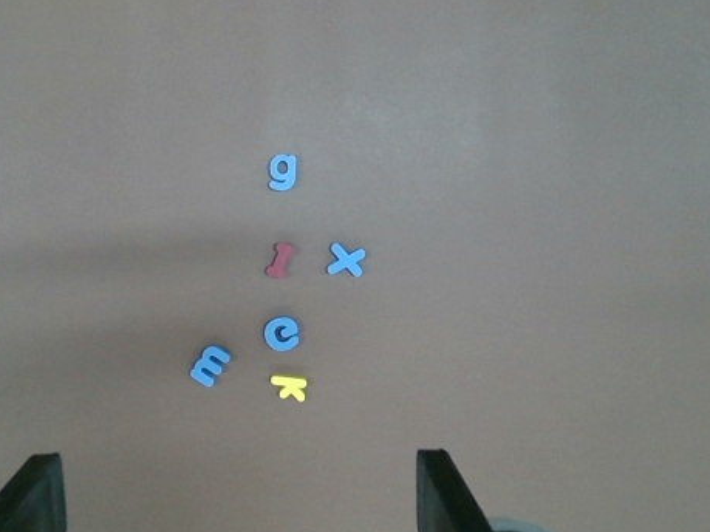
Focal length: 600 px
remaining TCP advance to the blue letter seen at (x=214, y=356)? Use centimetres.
38.6

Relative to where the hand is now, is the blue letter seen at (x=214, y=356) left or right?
left

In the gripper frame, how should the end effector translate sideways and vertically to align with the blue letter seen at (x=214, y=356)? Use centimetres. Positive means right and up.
-4.8, -9.2

